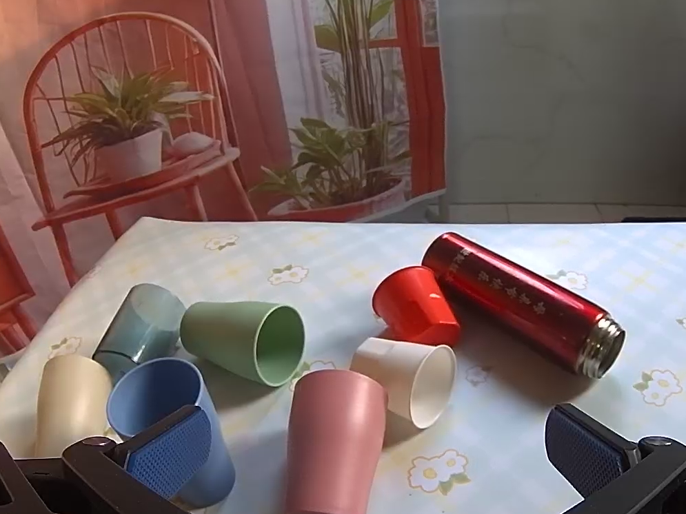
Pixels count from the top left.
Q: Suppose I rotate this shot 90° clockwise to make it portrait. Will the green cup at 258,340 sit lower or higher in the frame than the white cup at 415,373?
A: Higher
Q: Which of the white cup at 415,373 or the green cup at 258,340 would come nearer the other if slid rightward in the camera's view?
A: The green cup
